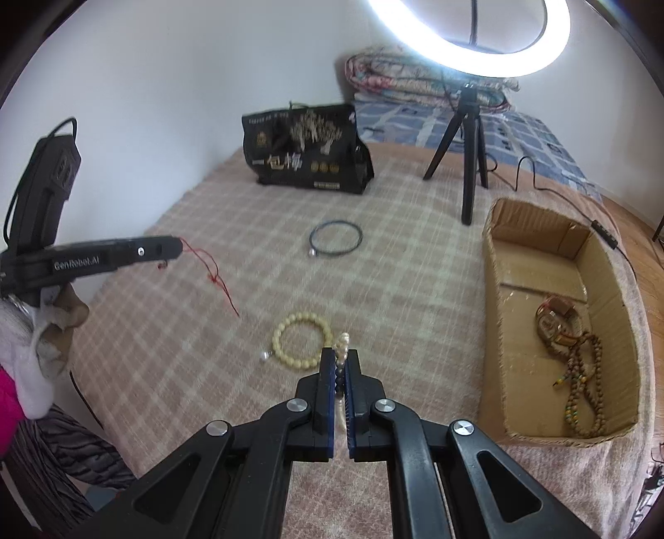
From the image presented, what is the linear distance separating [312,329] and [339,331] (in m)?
0.03

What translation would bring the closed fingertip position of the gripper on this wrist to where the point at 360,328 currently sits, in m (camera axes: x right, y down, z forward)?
(0.024, 0.003, 0.114)

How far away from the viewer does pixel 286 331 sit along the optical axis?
0.25m

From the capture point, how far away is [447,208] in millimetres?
342

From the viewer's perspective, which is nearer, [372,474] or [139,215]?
[372,474]

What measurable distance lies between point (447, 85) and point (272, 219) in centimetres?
98.7

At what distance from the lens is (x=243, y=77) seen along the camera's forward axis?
504 mm

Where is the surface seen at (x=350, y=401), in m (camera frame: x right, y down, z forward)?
(0.006, 0.040, 0.084)

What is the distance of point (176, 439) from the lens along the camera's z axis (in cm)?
19.1

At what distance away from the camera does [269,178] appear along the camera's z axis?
448 millimetres

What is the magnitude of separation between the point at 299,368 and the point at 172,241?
157mm

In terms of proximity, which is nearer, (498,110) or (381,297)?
(381,297)

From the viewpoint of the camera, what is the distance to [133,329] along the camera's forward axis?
28.8 cm

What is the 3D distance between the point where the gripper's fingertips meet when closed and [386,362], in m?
0.10

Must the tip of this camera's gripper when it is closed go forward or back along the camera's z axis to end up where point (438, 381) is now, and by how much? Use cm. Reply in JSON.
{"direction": "forward", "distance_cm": 6.8}

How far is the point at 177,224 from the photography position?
1.412 ft

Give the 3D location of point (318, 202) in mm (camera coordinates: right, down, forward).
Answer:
(-25, -137, 391)

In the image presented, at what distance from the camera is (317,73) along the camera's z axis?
0.75 meters

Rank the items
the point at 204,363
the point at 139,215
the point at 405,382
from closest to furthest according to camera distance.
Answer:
the point at 405,382 < the point at 204,363 < the point at 139,215

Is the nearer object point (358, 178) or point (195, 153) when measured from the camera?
point (358, 178)

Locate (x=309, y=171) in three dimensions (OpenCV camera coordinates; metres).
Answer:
(-0.041, -0.196, 0.396)

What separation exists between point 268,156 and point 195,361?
0.36 metres

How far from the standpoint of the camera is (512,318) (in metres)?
0.21

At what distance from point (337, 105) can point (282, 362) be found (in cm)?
34.2

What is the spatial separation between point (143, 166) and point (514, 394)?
70.9 centimetres

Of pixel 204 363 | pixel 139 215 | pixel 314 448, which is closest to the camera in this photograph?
pixel 314 448

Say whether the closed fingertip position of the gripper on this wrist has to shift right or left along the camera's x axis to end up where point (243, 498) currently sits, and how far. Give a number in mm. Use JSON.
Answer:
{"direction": "left", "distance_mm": 21}
